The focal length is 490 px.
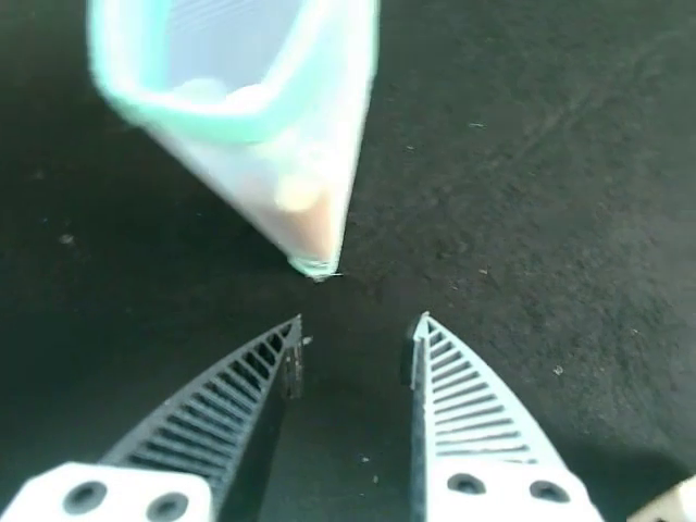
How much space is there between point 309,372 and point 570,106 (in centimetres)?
21.3

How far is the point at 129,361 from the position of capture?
0.275m

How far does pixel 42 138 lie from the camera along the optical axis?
0.293m

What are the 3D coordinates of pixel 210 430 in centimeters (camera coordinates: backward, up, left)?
(-9.2, -3.3, 2.3)

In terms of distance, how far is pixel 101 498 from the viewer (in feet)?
0.241

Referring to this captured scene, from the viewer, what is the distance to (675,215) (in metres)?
0.279

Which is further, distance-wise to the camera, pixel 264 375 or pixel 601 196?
pixel 601 196

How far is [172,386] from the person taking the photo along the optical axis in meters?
0.271

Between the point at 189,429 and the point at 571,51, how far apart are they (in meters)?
0.300

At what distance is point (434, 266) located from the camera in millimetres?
278

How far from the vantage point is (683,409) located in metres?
0.267

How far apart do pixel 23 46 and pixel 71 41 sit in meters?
0.029

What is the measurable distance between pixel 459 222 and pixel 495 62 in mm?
98

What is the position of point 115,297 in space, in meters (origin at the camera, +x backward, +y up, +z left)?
(-0.281, -0.025, 0.124)

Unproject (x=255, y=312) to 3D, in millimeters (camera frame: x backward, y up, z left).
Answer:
(-276, -33, 45)

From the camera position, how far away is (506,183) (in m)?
0.283

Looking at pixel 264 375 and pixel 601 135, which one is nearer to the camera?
pixel 264 375

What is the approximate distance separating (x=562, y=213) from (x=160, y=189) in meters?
0.231

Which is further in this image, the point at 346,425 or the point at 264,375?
the point at 346,425

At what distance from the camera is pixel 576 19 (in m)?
0.294

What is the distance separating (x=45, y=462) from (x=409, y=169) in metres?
0.259
